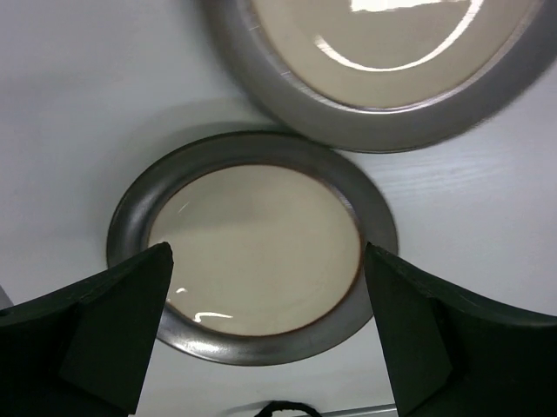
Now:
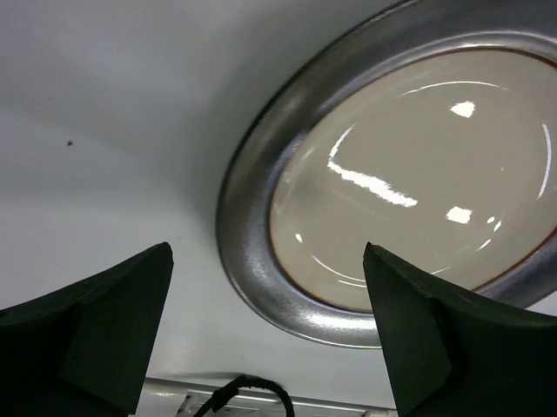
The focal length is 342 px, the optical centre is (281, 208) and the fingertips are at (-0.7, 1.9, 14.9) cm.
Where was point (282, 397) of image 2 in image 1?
[312, 414]
